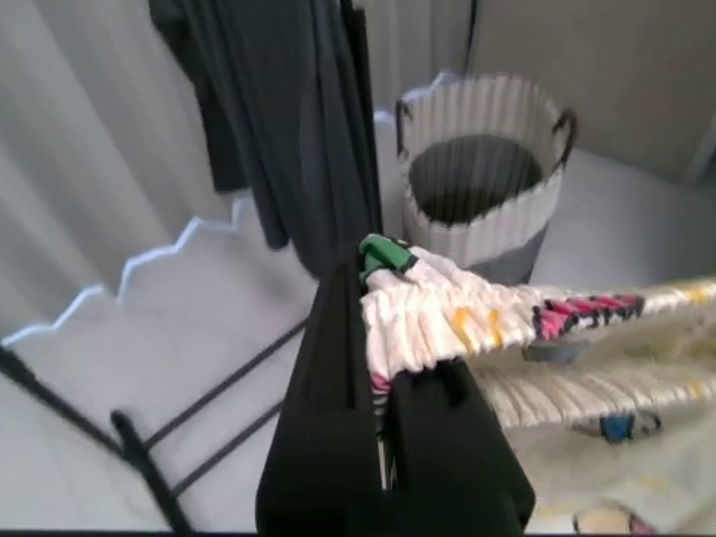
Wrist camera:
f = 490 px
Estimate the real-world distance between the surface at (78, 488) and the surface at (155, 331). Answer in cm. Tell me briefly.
Between the surface at (78, 488) and the surface at (155, 331), the distance is 42 centimetres.

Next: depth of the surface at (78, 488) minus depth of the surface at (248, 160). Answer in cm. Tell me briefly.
The surface at (78, 488) is farther from the camera than the surface at (248, 160) by 22 centimetres.

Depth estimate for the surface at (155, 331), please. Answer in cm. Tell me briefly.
The camera sees the surface at (155, 331) at a depth of 129 centimetres.

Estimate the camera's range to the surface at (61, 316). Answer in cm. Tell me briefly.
The surface at (61, 316) lies at roughly 133 centimetres from the camera.

